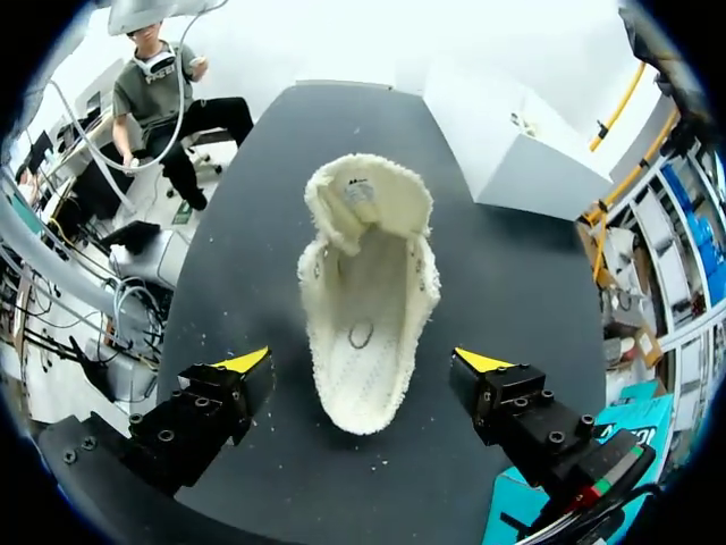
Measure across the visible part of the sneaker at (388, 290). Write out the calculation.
Physical size ≈ 9.5 cm
Opposite edges: (301, 299), (441, 286)
Size in pixels = √((441 - 301)² + (299 - 286)²) = 141 px
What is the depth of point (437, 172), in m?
0.353
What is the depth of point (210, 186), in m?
1.219
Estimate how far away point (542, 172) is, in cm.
25.8
